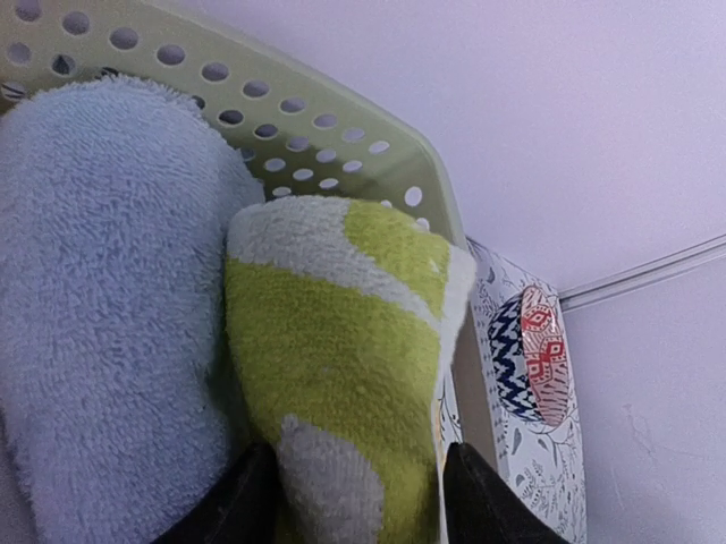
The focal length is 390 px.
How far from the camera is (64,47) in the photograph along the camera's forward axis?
0.071m

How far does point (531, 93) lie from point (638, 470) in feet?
2.064

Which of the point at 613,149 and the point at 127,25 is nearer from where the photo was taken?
the point at 127,25

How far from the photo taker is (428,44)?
157mm

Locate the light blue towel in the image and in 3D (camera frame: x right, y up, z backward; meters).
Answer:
(102, 283), at (-0.055, -0.004, -0.071)

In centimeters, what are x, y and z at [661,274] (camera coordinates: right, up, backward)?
(48.6, -1.3, -49.1)

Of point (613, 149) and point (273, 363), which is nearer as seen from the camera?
point (273, 363)

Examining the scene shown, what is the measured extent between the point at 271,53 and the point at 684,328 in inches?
26.72

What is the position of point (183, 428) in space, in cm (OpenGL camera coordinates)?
(-3.9, -3.6, -7.4)

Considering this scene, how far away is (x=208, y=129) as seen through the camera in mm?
107

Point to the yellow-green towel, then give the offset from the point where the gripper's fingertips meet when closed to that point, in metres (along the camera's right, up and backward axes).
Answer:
(340,340), offset (-0.004, 0.036, 0.014)

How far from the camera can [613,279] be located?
54.7 centimetres

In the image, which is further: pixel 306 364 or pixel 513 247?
pixel 513 247

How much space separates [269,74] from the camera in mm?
108

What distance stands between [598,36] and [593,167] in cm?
13.5

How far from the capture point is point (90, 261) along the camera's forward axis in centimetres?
7.0

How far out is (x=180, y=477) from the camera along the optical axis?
2.73 inches

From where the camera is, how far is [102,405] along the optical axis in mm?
63

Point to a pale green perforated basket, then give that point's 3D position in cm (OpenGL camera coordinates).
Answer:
[284, 102], at (-2.5, 5.5, -12.0)

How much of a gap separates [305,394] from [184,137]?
75 mm
